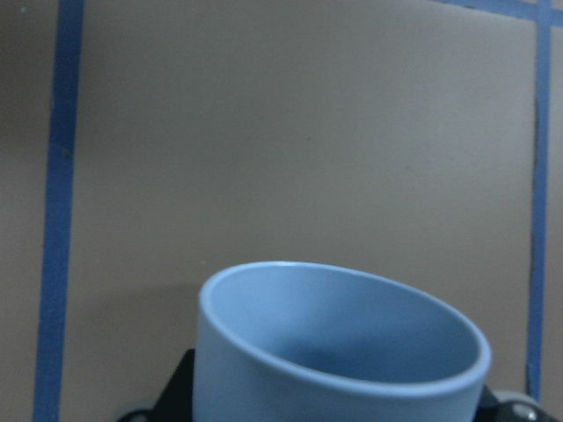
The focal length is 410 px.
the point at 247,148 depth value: 187 mm
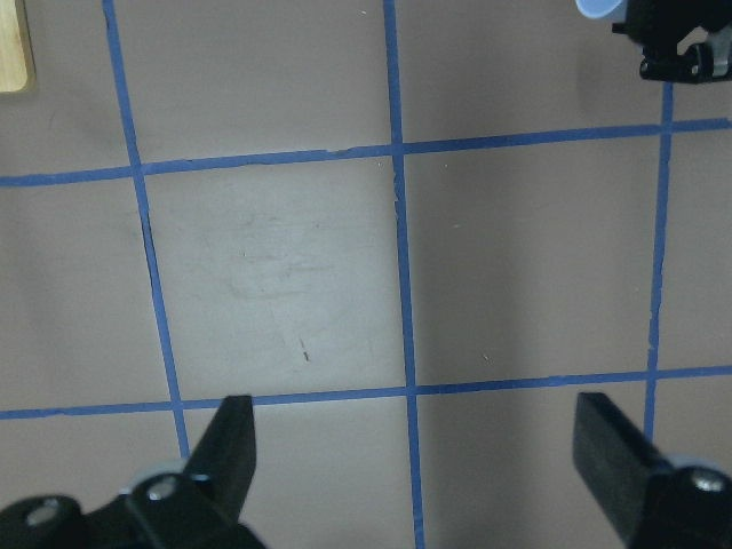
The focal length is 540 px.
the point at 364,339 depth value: 526 mm
